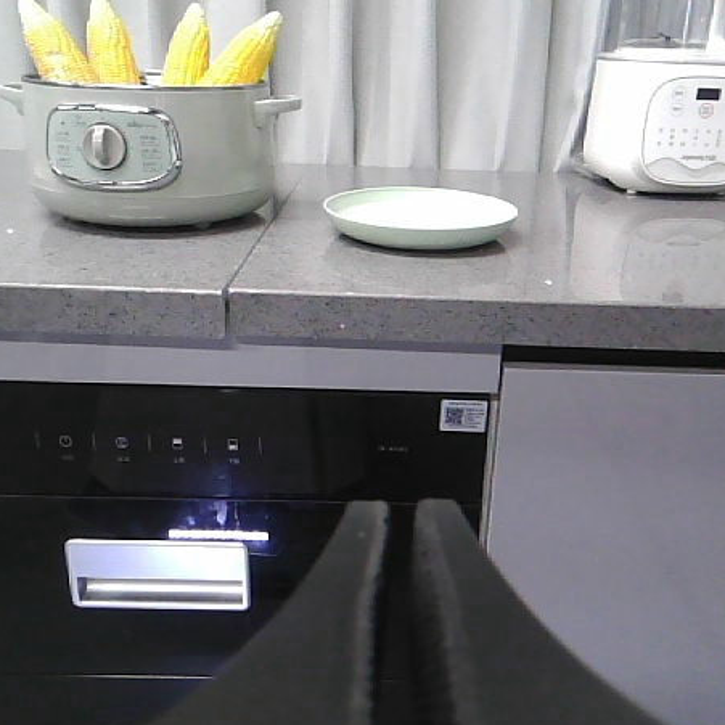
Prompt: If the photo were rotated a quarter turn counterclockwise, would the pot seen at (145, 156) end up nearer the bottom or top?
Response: bottom

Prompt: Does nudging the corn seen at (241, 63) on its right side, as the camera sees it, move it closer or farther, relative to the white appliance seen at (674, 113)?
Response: farther

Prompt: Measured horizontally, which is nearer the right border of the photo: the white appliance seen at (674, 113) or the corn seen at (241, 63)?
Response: the white appliance

